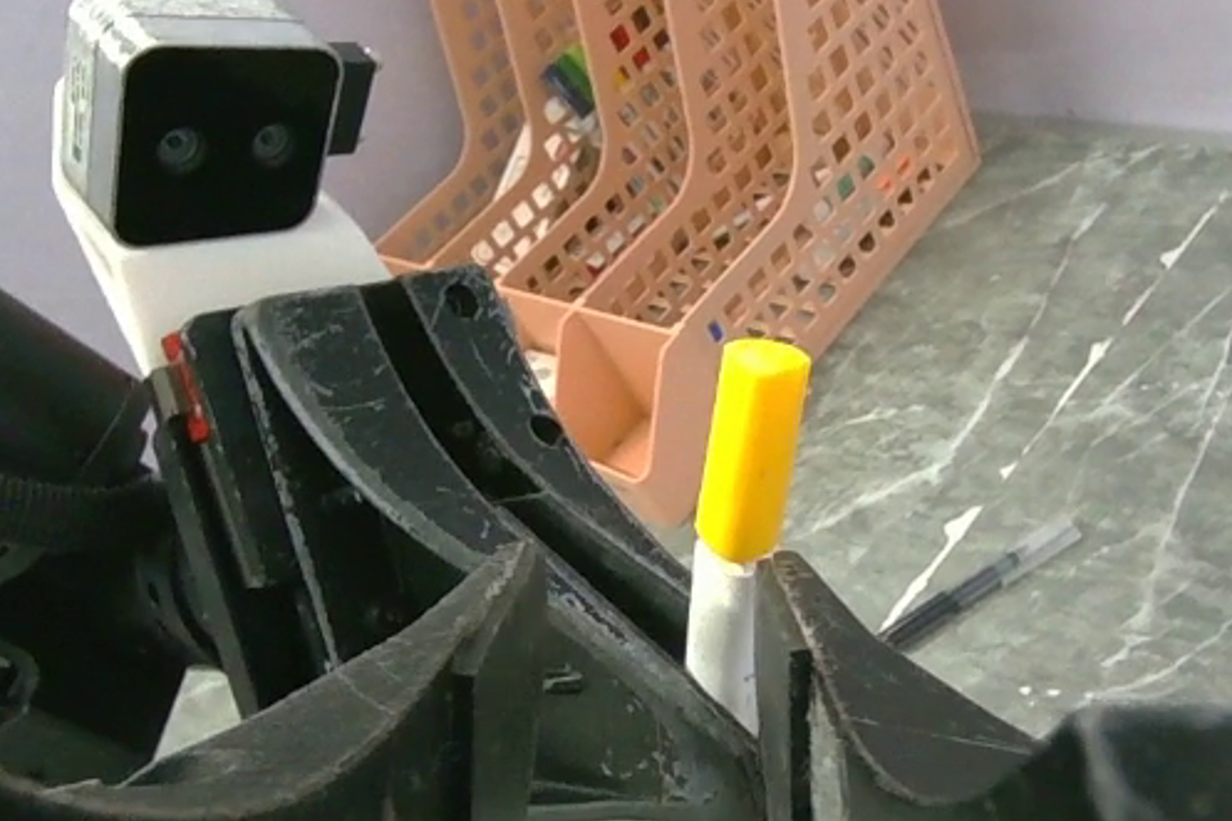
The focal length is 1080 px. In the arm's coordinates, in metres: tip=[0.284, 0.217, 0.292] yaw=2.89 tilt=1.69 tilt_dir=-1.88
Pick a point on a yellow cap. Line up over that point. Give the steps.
Yellow cap: at (764, 370)
Where the gripper would land: (712, 662)
Error right in the picture ~ 0.023 m
Error up in the picture ~ 0.018 m
Picture right, in the arm's axes = (cos(yaw), sin(yaw)) = (cos(2.89), sin(2.89)) = (-0.969, 0.249)
Picture up, in the arm's axes = (-sin(yaw), cos(yaw)) = (-0.249, -0.969)
Move = error right * picture right + error up * picture up = 0.023 * (-0.969, 0.249) + 0.018 * (-0.249, -0.969) = (-0.027, -0.012) m
Target = tip + move = (0.284, 0.217) + (-0.027, -0.012) = (0.257, 0.205) m
Distance to move = sqrt((-0.027)**2 + (-0.012)**2) = 0.030 m
Already lined up (within 0.02 m)? 0.030 >= 0.02, so no
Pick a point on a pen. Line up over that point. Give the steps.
Pen: at (1049, 541)
Where the gripper would land: (712, 662)
Error right in the picture ~ 0.057 m
Error up in the picture ~ 0.220 m
Picture right, in the arm's axes = (cos(yaw), sin(yaw)) = (cos(2.89), sin(2.89)) = (-0.969, 0.249)
Picture up, in the arm's axes = (-sin(yaw), cos(yaw)) = (-0.249, -0.969)
Move = error right * picture right + error up * picture up = 0.057 * (-0.969, 0.249) + 0.220 * (-0.249, -0.969) = (-0.110, -0.199) m
Target = tip + move = (0.284, 0.217) + (-0.110, -0.199) = (0.174, 0.018) m
Distance to move = sqrt((-0.110)**2 + (-0.199)**2) = 0.227 m
Already lined up (within 0.02 m)? 0.227 >= 0.02, so no
